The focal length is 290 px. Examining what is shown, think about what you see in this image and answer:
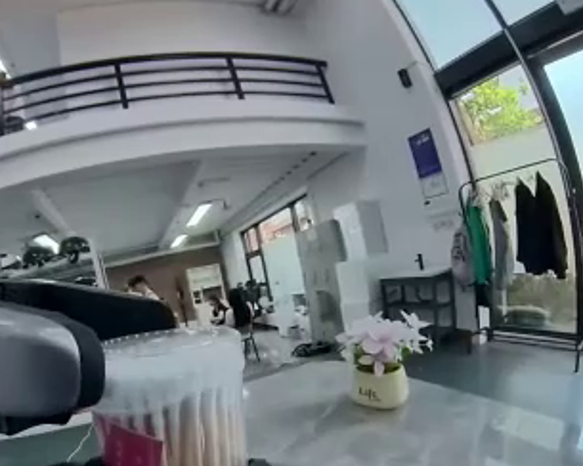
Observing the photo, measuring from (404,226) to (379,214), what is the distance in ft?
1.242

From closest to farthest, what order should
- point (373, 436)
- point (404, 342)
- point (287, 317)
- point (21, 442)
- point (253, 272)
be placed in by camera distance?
point (373, 436) < point (404, 342) < point (21, 442) < point (287, 317) < point (253, 272)

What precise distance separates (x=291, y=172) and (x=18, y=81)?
12.840 ft

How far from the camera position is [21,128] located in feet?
6.931

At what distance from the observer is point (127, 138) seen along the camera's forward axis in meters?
2.380

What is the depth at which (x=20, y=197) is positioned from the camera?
2.418 meters

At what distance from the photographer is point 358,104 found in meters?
3.789

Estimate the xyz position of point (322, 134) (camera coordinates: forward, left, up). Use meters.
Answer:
(3.512, -0.369, 1.105)

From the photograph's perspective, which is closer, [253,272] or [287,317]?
[287,317]

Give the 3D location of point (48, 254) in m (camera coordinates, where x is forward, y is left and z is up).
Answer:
(1.927, 2.033, -0.062)

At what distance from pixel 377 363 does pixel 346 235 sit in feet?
10.860

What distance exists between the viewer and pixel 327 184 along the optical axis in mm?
4485

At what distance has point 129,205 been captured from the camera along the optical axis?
3.946 m

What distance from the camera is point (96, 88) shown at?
2543 millimetres

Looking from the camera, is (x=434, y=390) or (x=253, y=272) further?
(x=253, y=272)

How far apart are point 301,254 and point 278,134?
185.8cm

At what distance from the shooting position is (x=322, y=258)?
405.9 centimetres

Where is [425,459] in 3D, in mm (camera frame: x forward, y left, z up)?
(375, -238, -320)

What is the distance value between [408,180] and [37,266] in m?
3.756

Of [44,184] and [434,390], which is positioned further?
[44,184]

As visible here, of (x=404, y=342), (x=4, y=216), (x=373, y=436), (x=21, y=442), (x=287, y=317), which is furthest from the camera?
(x=287, y=317)

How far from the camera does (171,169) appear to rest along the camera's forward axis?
11.219 feet

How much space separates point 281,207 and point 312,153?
4.726 ft
